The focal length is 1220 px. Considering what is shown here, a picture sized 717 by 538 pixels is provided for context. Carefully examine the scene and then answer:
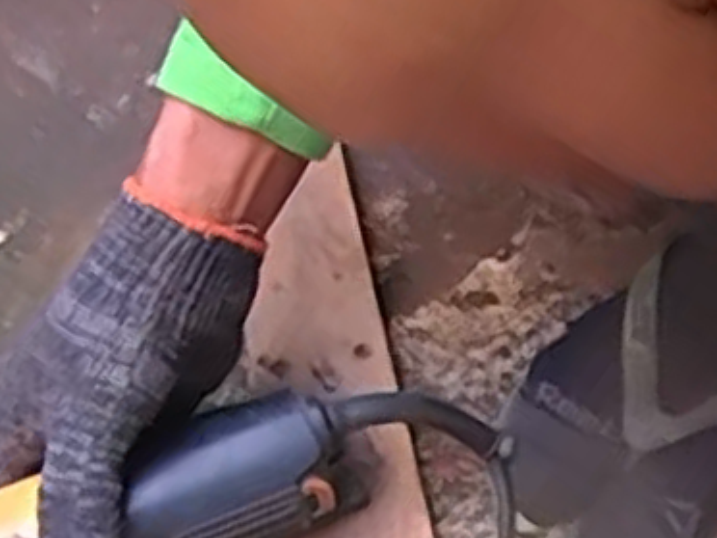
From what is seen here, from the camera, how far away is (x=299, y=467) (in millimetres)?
443

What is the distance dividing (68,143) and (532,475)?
322mm

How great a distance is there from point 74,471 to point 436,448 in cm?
17.2

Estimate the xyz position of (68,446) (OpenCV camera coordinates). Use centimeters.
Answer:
(-9.8, 6.0, 40.6)

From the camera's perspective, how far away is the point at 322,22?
0.204 meters

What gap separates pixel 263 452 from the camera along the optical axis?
1.464 feet

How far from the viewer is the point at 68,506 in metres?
0.405

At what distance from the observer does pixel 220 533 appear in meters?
0.438

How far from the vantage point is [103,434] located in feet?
1.336

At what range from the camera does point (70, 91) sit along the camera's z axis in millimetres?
681

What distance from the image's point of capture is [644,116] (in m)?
0.244

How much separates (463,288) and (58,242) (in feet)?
0.666

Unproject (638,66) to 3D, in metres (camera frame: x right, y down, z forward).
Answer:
(0.051, -0.036, 0.227)

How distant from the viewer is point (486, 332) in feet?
1.837

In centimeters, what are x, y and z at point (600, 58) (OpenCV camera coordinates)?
(4.3, -3.7, 22.2)
